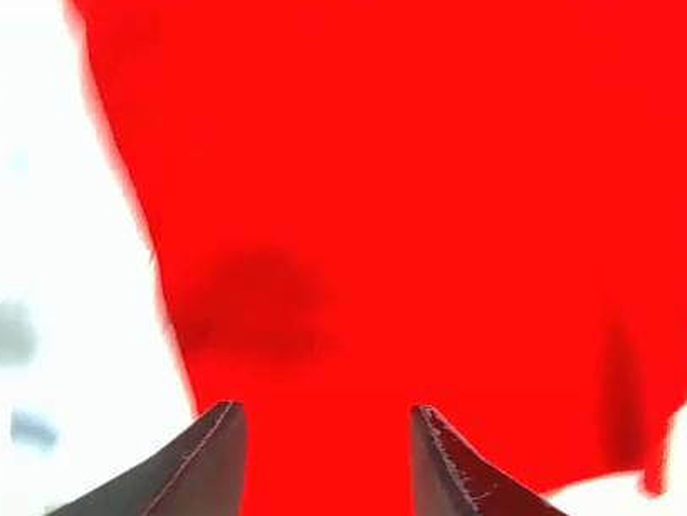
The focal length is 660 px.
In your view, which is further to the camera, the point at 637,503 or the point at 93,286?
the point at 637,503

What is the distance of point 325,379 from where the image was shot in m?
0.198

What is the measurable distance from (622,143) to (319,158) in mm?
89

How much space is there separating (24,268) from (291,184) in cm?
7.5

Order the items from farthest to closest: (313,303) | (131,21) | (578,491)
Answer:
(578,491)
(313,303)
(131,21)

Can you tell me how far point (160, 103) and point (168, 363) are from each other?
7.3cm

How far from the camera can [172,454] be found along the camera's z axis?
0.108m

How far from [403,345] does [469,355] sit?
0.85 inches

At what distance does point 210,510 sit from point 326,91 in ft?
0.368

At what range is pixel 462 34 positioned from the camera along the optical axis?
0.176 meters

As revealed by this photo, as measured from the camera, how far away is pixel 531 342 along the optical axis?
20.4 centimetres

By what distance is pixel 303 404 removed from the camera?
0.199 meters

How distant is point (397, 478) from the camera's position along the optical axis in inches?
8.33

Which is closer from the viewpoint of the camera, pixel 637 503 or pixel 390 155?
pixel 390 155

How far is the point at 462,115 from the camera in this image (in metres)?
0.182

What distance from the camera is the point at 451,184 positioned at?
187 millimetres

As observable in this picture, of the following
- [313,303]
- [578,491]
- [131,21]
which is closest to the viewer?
[131,21]

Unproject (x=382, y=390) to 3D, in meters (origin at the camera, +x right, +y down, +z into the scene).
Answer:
(0.012, 0.042, 0.202)

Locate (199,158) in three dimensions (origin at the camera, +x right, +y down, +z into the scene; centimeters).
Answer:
(-3.8, -2.6, 17.6)

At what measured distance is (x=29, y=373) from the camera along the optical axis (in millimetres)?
185

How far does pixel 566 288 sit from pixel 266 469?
0.110 m

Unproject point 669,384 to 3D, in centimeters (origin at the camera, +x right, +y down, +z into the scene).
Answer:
(11.2, 4.3, 21.8)
